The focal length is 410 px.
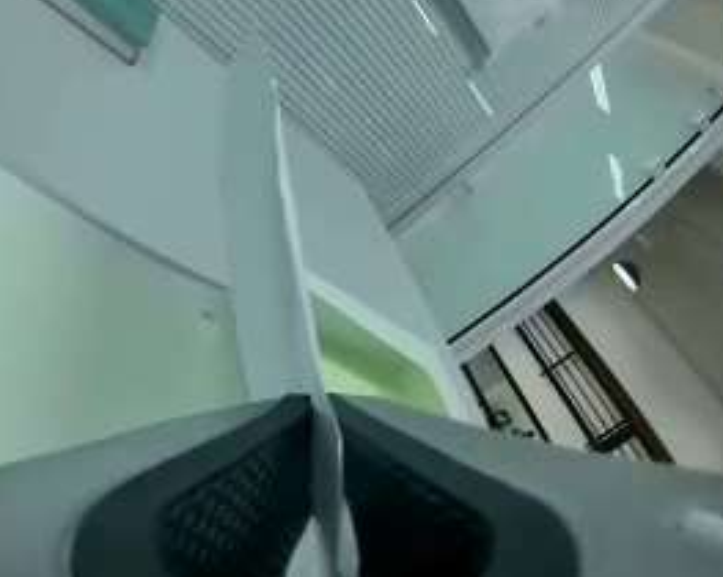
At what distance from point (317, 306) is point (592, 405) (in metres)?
2.15

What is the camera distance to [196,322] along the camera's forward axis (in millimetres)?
277

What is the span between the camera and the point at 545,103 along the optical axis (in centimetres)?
115.2

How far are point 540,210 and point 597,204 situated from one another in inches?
12.02

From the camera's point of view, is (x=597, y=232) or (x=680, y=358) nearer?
(x=597, y=232)

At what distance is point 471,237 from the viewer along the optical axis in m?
1.85

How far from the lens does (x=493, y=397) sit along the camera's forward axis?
2369mm

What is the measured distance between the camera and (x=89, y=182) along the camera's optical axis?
10.33 inches

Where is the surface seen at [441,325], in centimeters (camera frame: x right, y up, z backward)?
(37.9, -18.1, -201.1)

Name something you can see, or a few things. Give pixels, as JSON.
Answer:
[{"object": "sheet", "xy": [265, 237]}]

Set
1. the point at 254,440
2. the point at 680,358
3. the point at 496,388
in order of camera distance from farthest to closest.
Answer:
1. the point at 680,358
2. the point at 496,388
3. the point at 254,440

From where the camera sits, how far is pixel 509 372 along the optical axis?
7.607ft

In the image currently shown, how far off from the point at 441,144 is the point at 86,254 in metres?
1.09

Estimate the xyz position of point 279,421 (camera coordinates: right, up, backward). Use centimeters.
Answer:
(-1.9, -3.3, -10.0)

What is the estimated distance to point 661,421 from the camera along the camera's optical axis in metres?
4.98

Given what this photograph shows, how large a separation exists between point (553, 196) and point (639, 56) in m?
0.69

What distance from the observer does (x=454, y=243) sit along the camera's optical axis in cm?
186.5

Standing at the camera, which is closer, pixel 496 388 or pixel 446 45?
pixel 446 45
